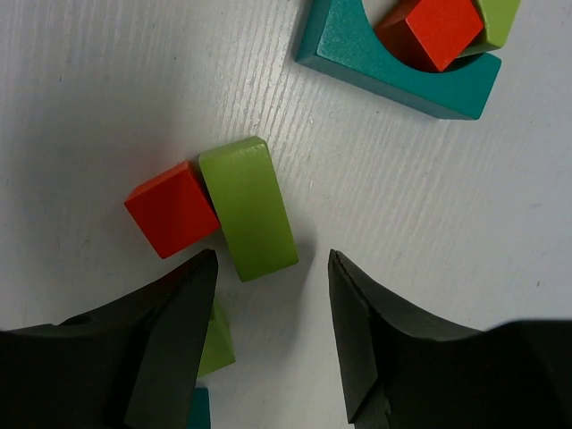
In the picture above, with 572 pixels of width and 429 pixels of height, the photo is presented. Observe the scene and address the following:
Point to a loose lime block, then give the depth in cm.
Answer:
[248,207], 12.7 cm

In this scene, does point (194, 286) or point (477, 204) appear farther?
point (477, 204)

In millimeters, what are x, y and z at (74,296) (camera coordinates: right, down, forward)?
(-89, 32, 146)

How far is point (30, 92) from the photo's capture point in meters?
0.122

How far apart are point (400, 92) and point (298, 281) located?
0.310ft

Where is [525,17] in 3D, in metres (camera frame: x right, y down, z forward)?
(0.110, -0.093, 0.160)

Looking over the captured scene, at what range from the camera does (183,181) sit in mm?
120

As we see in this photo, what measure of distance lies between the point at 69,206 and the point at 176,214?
0.160ft

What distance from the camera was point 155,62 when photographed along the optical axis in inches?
5.05

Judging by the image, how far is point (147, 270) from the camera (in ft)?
0.492

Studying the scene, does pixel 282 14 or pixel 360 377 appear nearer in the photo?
pixel 360 377

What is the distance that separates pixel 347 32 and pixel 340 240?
89mm

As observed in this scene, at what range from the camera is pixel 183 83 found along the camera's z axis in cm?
13.3

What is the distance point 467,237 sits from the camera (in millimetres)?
187

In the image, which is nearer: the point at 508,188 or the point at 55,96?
the point at 55,96

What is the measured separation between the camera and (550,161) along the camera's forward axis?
18.7 cm

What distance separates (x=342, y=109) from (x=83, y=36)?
0.332 feet

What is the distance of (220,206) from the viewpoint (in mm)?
125

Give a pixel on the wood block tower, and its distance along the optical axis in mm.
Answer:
[353, 54], 121 mm
